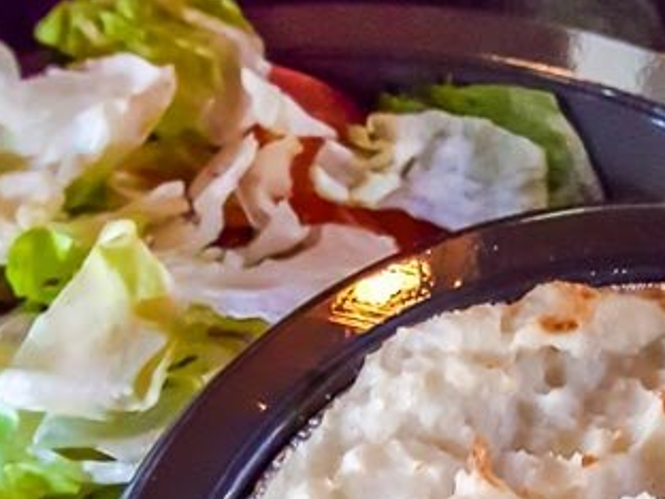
Q: Tell me how far into the scene the shredded iceberg lettuce at pixel (435, 169) sits, measured from the camera. Report lengths in millimeters.
A: Maybe 354 mm.
